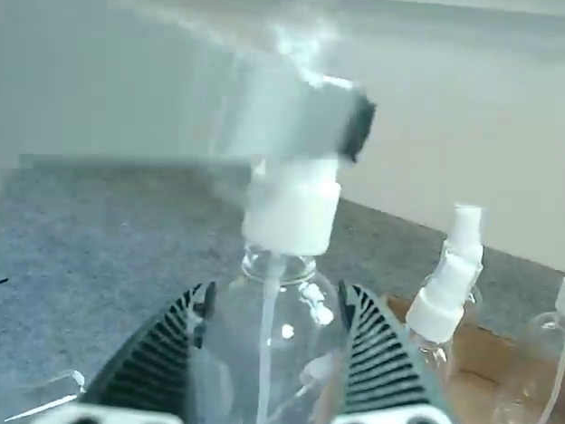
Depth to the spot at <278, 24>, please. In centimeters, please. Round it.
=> The spot at <278, 24> sits about 51 cm away.
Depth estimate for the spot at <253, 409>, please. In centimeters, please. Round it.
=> Around 11 cm.
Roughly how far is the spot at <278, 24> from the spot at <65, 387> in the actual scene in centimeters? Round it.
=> They're about 44 cm apart.
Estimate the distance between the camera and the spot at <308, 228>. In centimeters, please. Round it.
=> Depth: 10 cm.
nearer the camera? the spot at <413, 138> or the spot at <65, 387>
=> The spot at <65, 387> is closer.
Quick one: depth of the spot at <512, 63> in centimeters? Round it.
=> About 39 cm from the camera.
